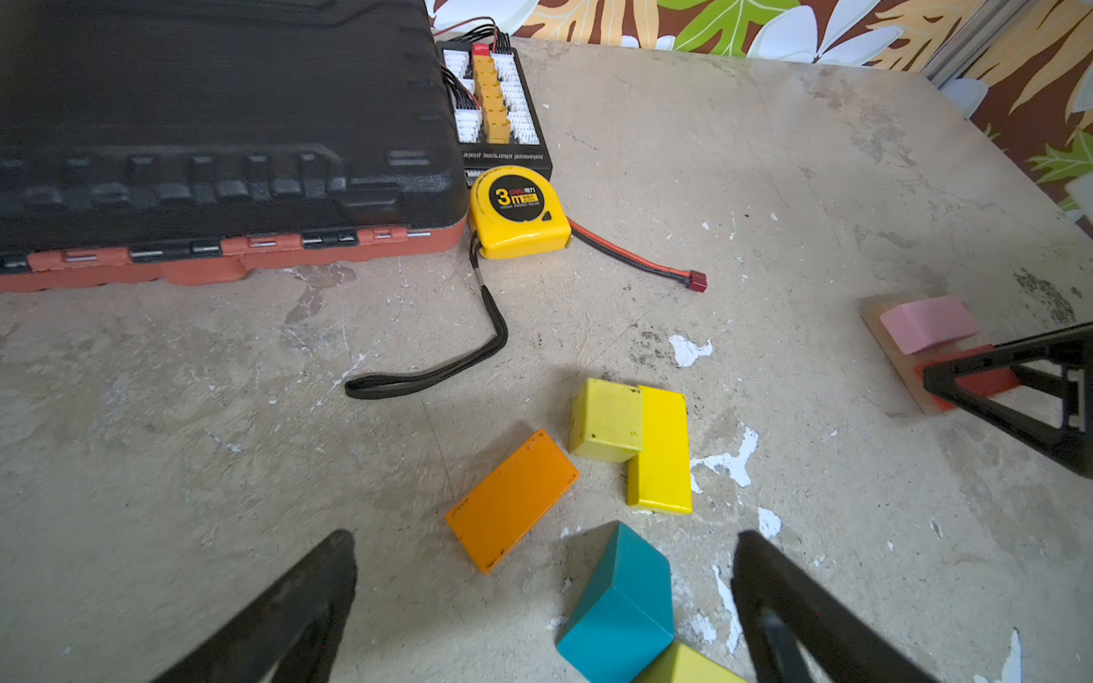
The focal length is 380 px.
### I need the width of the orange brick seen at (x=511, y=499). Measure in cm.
~2.9 centimeters

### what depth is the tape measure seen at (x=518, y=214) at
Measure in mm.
~233 millimeters

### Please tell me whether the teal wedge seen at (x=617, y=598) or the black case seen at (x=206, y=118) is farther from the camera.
the black case

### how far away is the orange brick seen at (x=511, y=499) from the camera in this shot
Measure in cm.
~17.2 centimeters

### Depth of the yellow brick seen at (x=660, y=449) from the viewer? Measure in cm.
~19.6 centimeters

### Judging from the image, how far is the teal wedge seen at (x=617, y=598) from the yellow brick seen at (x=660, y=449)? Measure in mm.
~69 millimeters

